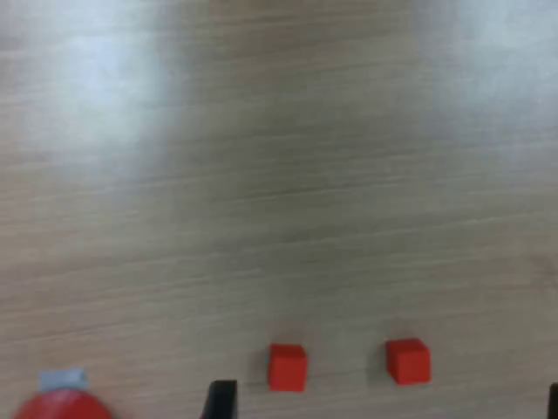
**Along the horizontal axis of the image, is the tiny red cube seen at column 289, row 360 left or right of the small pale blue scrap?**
Right

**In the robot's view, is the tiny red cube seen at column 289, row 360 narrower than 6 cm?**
Yes

